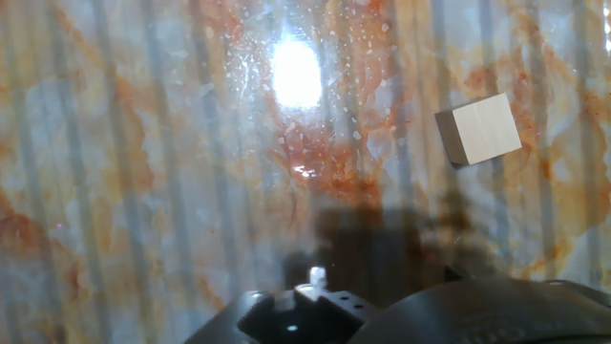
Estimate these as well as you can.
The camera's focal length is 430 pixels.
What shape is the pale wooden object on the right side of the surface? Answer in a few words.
A cube
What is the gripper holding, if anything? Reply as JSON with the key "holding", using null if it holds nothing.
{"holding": null}
What is the depth value of the small block near (479, 129) in cm? Round it. Use a full sentence.
The camera is separated from the small block near (479, 129) by 37 cm.
How far is the point at (592, 218) from where the picture was taken in cm? Round it. Use a full sentence.
From where the picture was taken, the point at (592, 218) is about 43 cm away.
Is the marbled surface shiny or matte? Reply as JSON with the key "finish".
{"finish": "shiny"}
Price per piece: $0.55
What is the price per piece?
The price per piece is $0.55.
How much distance lies between the point at (264, 55) and the small block near (479, 129), point to point in cm? Round it. Use a full sentence.
The estimated distance from the small block near (479, 129) to the point at (264, 55) is 21 cm.
